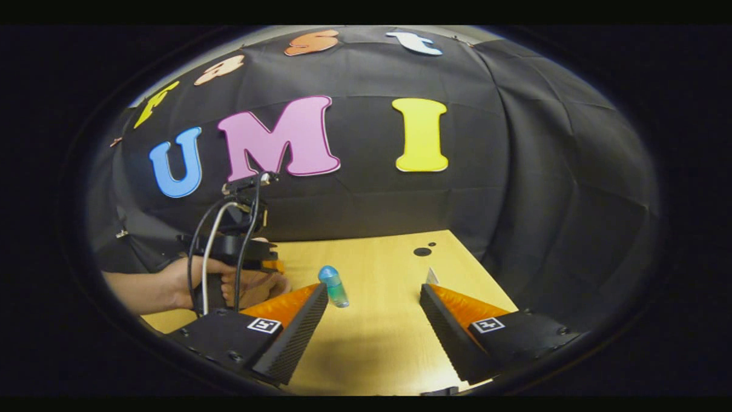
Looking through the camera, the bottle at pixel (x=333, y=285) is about 322 millimetres away.
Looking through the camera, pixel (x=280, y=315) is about 85 millimetres away.
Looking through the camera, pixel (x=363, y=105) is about 461 millimetres away.
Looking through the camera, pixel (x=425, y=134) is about 502 millimetres away.
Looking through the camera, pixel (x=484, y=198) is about 605 millimetres away.
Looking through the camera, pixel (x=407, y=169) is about 540 millimetres away.
